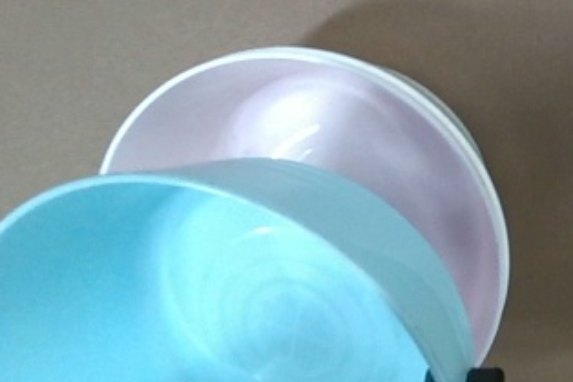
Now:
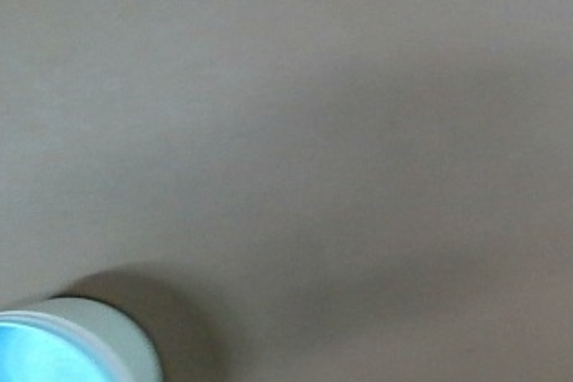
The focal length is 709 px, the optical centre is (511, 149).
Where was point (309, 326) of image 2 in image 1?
out of view
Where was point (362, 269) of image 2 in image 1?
out of view
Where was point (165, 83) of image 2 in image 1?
out of view
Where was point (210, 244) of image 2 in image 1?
out of view
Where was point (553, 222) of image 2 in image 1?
out of view
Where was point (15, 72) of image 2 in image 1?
out of view
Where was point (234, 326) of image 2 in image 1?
out of view
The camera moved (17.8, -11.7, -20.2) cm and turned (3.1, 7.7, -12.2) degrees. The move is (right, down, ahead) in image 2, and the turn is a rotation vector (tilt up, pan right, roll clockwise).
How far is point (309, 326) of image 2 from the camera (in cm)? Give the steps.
Same point in image 1: out of view, so can't triangulate
Depth by eye ≈ 42.6 cm
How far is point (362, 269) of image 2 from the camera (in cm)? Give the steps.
Same point in image 1: out of view, so can't triangulate
Depth by eye ≈ 41.7 cm
